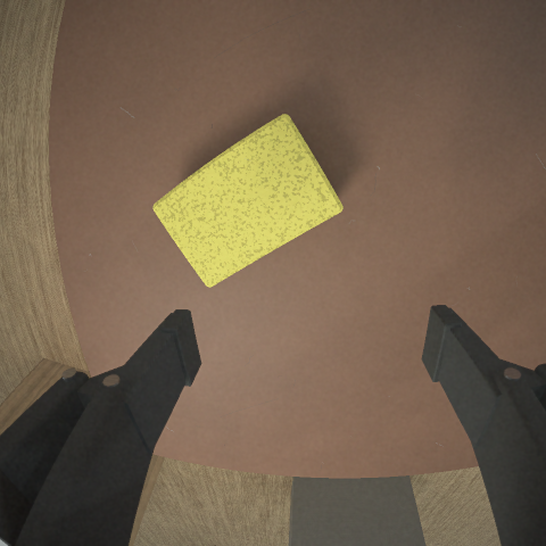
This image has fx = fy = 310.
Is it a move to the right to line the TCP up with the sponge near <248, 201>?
No.
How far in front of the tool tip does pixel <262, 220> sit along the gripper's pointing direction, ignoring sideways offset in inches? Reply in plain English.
Looking down the gripper's axis, the fingertips are behind pixel <262, 220> by 2.7 inches.
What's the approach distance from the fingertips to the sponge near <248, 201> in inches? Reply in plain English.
Along the gripper's pointing direction, the sponge near <248, 201> lies ahead of the fingertips by 2.7 inches.
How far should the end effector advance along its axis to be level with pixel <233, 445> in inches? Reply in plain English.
Looking down the gripper's axis, the fingertips are behind pixel <233, 445> by 4.5 inches.
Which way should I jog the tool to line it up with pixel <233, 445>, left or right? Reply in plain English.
From the hand's current position, pixel <233, 445> is to the left.
